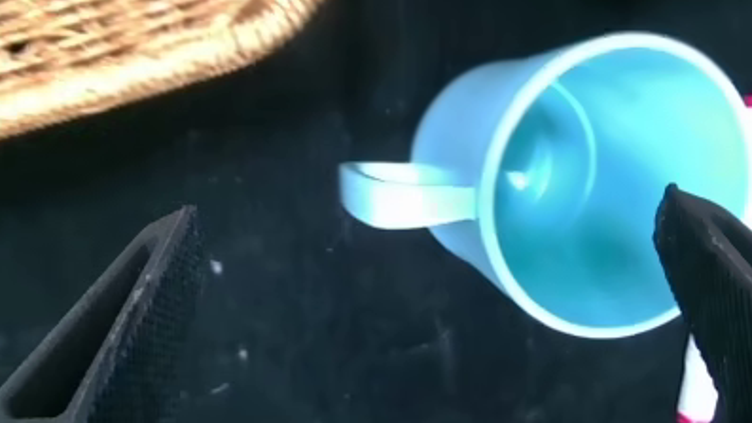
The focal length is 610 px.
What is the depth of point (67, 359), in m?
0.082
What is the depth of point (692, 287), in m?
0.100
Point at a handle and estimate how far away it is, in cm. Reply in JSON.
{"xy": [398, 194], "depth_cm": 15.0}
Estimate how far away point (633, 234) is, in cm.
19.0
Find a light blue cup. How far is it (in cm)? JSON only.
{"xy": [563, 133], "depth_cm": 22.2}
